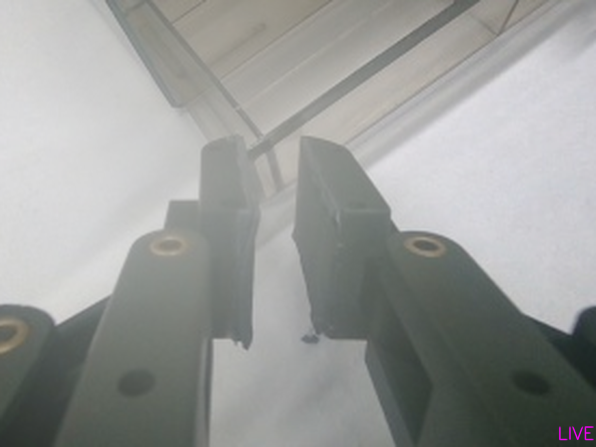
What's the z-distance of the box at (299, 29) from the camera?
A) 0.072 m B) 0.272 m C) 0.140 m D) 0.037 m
C
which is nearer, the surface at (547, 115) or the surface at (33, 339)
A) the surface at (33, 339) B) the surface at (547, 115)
A
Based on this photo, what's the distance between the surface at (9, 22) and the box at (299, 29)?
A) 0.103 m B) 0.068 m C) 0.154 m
A
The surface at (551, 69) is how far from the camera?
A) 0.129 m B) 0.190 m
A
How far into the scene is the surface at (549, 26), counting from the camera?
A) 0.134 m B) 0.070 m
A
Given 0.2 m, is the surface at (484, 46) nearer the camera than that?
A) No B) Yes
B
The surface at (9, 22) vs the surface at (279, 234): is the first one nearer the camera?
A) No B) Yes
A
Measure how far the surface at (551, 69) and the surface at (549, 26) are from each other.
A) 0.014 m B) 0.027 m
A
